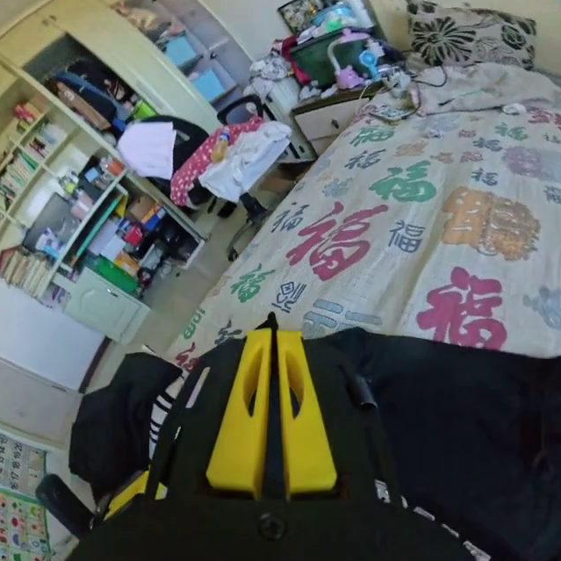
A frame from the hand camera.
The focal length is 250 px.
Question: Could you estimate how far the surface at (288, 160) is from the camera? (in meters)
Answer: The camera is 1.499 m from the surface at (288, 160).

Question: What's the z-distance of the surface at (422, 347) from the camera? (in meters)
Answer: I'd estimate 0.239 m.

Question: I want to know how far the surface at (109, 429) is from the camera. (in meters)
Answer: The surface at (109, 429) sits about 0.297 m away.

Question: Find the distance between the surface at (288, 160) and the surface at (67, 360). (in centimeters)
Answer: It comes to 226.3 cm.

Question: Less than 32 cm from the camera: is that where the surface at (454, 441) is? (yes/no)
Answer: yes

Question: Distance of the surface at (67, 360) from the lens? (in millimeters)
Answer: I'd estimate 1524 mm.

